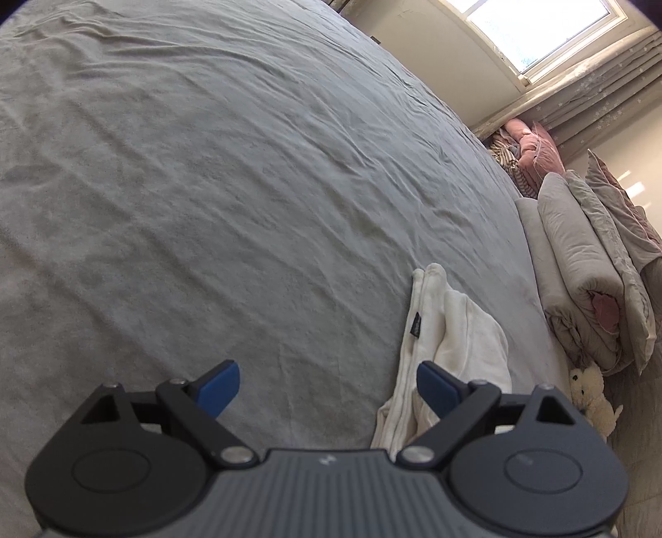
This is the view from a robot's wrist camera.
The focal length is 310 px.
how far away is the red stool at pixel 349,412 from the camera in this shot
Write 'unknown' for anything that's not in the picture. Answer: unknown
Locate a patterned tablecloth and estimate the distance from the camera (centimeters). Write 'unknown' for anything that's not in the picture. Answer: unknown
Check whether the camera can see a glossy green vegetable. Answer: No.
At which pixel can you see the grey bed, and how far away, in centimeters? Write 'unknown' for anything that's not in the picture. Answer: 206,186, 22.2 centimetres
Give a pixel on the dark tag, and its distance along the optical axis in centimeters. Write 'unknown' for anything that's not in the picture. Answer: 416,328, 28.2 centimetres
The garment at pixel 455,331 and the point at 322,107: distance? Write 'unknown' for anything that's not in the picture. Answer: 35.3 centimetres.
